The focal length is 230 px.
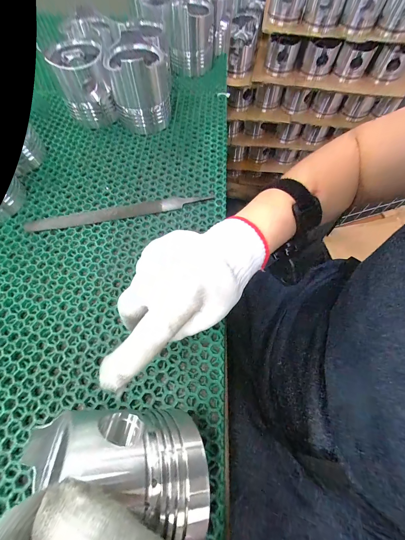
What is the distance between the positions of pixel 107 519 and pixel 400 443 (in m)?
0.174

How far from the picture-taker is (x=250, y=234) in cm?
20.9

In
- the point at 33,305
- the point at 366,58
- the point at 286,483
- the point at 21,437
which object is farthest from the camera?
the point at 366,58

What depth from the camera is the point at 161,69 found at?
32.2 centimetres

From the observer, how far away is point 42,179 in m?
0.332

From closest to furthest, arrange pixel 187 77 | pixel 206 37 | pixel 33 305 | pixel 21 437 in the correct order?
1. pixel 21 437
2. pixel 33 305
3. pixel 206 37
4. pixel 187 77

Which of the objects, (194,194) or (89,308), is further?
(194,194)

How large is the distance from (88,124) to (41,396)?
38.9 cm

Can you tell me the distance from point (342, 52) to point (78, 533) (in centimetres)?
95.0

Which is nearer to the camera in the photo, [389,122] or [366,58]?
[389,122]

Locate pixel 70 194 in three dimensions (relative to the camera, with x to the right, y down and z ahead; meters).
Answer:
(-0.182, -0.103, 0.320)

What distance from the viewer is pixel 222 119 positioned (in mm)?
388

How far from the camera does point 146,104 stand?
0.345 meters

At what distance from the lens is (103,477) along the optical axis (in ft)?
0.428

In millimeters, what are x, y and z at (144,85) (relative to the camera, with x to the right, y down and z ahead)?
(-80, -257, 324)

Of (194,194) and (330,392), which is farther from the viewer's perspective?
(194,194)

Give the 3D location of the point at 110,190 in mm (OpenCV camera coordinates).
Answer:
(-128, -110, 324)

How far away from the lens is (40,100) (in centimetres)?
40.7

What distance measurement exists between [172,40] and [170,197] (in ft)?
1.040

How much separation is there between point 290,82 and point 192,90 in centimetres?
41.9

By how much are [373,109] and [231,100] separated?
440mm

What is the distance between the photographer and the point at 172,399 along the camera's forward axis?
0.219 meters

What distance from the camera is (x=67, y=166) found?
342mm
